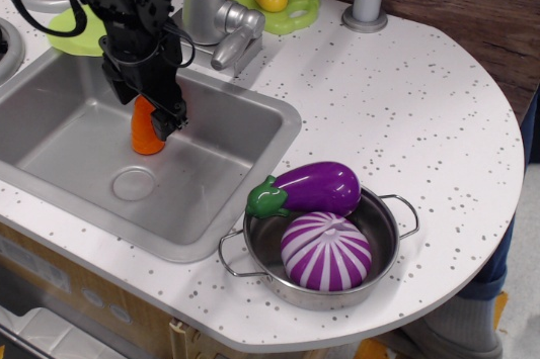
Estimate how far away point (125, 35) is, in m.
0.432
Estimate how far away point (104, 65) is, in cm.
52.1
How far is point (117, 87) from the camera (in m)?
0.546
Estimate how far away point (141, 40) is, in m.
0.438
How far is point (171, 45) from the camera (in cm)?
47.6
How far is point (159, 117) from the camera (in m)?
0.498
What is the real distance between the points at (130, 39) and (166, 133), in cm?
10.8
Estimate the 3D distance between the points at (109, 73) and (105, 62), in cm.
1.0
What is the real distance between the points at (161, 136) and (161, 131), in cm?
1.5
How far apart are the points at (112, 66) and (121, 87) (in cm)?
3.2
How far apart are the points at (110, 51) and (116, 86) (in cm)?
9.1
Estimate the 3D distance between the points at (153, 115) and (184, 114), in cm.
2.9
